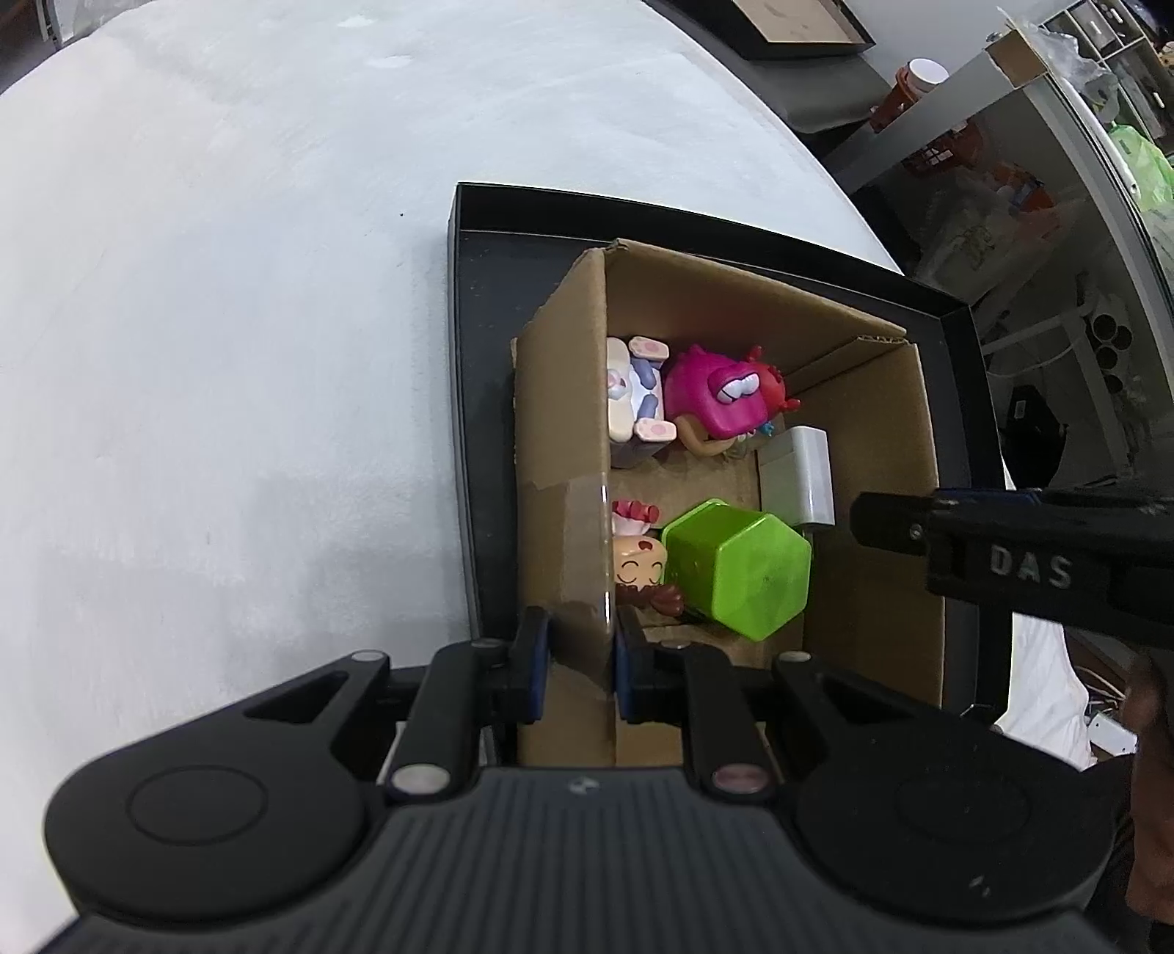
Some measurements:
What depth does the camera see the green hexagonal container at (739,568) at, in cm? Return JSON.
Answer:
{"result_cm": 19.9}
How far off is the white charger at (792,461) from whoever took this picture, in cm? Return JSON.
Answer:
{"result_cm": 24.0}
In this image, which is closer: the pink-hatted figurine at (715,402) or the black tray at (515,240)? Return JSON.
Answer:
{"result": "pink-hatted figurine"}
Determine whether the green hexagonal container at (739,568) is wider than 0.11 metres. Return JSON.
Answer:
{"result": false}
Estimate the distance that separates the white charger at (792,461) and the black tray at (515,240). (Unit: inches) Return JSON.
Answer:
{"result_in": 6.8}
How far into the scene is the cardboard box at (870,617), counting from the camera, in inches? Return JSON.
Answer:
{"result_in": 8.4}
